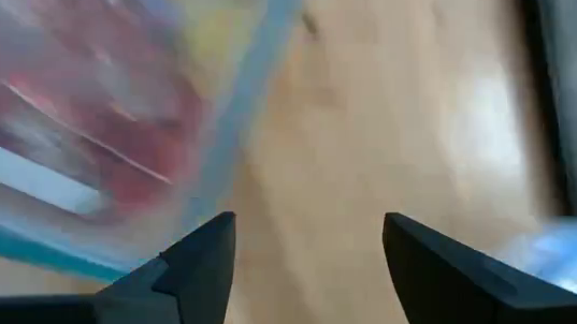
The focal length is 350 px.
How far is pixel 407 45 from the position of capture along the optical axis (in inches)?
11.11

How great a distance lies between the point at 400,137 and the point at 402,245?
20.3 centimetres

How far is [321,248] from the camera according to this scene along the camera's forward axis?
0.26 m

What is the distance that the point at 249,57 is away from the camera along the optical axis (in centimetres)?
24.0

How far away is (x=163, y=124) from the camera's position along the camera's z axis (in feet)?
0.73

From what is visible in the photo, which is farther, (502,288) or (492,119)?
(492,119)

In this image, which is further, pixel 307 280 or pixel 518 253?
pixel 518 253

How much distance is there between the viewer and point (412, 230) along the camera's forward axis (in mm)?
91

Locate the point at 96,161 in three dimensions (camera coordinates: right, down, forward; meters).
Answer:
(-0.117, 0.000, 0.210)

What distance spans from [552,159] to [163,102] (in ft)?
1.18

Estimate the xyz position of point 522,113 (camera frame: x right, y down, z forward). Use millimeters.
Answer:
(218, -45, 325)

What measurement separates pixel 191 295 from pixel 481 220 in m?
0.31

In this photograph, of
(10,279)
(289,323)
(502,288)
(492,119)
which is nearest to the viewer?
(502,288)

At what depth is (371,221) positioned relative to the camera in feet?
0.90

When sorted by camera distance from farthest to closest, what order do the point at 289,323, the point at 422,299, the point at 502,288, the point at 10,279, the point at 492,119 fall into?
the point at 492,119, the point at 289,323, the point at 10,279, the point at 422,299, the point at 502,288

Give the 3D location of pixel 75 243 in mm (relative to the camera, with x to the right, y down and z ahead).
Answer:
(-129, 49, 207)

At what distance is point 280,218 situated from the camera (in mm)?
250

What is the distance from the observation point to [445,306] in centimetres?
7.3

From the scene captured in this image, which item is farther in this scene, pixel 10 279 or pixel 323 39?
pixel 323 39

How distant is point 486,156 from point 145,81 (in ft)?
0.94

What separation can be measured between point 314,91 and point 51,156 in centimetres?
17.5

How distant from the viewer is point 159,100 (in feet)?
0.73

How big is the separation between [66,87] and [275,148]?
0.442ft
